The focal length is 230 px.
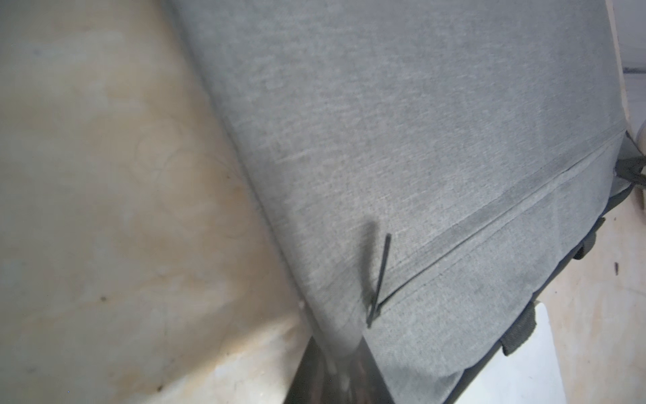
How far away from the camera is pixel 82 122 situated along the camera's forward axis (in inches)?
3.19

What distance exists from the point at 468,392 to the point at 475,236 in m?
0.098

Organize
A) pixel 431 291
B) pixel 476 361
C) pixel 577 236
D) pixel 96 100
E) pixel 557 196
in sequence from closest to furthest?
pixel 96 100 → pixel 431 291 → pixel 476 361 → pixel 557 196 → pixel 577 236

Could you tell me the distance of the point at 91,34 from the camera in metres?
0.083

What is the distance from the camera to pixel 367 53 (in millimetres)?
91

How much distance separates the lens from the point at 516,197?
0.149 m

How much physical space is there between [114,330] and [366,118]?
0.121 meters

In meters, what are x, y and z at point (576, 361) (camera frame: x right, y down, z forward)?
(0.271, 0.156, 0.244)

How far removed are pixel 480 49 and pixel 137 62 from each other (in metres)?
0.168

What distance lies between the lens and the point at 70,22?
8.1 centimetres

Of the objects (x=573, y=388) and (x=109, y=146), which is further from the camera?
(x=573, y=388)

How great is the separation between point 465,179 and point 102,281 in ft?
0.546

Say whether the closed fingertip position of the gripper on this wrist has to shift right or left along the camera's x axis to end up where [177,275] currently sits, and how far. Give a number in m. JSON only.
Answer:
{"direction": "left", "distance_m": 0.061}

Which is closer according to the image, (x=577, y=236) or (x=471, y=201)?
(x=471, y=201)

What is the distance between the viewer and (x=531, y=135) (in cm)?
15.5

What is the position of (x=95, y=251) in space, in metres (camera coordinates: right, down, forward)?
(-0.084, 0.015, 0.081)

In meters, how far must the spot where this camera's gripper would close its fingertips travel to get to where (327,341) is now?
0.009

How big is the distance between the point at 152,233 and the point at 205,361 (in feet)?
0.178

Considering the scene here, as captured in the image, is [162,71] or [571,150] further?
[571,150]

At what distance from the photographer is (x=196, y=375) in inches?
3.67

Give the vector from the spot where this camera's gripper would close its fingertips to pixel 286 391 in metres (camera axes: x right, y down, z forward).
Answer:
(-0.020, 0.033, 0.014)

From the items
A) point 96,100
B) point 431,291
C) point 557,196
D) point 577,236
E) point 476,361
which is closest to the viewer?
point 96,100

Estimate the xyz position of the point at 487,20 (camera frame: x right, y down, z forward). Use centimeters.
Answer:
(9.2, -10.1, 12.9)

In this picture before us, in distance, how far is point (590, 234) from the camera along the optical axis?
0.239 meters

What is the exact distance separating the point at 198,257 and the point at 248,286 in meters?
0.025

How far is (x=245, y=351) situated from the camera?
0.334 ft

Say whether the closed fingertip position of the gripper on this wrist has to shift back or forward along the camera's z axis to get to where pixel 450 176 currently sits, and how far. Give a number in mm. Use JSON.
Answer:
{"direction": "forward", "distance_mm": 21}
